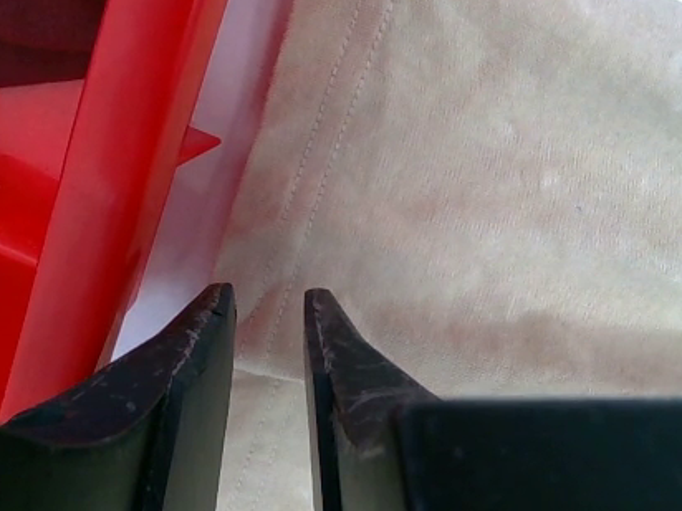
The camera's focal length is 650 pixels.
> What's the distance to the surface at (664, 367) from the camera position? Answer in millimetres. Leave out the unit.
158
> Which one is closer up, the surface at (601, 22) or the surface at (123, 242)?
surface at (123, 242)
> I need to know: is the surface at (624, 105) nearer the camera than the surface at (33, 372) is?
no
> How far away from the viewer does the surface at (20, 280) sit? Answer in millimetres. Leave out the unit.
176
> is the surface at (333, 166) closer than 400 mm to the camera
yes
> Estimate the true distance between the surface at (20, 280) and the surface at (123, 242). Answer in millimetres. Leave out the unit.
95
